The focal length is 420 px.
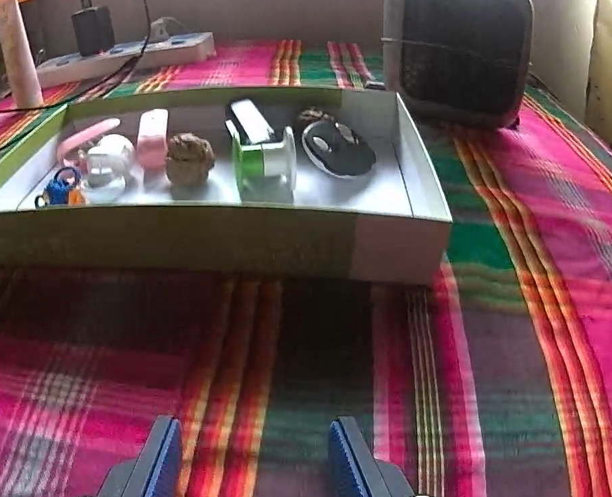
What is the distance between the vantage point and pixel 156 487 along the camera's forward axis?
0.078 meters

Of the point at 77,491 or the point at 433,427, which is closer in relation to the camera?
the point at 77,491

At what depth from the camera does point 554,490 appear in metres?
0.107

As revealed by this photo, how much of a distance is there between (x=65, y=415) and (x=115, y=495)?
7.0 cm

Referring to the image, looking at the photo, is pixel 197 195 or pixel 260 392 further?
pixel 197 195

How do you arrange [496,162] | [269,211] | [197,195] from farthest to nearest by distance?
[496,162] > [197,195] > [269,211]

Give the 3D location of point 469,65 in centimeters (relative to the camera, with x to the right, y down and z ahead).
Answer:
(12.8, -14.5, 28.3)

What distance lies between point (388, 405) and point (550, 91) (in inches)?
22.66

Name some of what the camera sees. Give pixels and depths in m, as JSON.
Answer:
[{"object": "shallow green-and-white box", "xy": [201, 239], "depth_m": 0.164}, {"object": "small grey heater", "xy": [457, 46], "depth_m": 0.277}]

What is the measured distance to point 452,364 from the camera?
0.147 metres

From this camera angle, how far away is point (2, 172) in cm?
20.0

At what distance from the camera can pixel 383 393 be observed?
137mm

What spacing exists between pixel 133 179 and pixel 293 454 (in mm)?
191

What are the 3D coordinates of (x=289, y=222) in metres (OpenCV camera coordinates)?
(-0.006, -0.010, 0.157)

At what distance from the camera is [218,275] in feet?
0.576

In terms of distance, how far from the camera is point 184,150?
211mm

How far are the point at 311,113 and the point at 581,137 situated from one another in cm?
31.4

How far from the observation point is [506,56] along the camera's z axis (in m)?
0.271
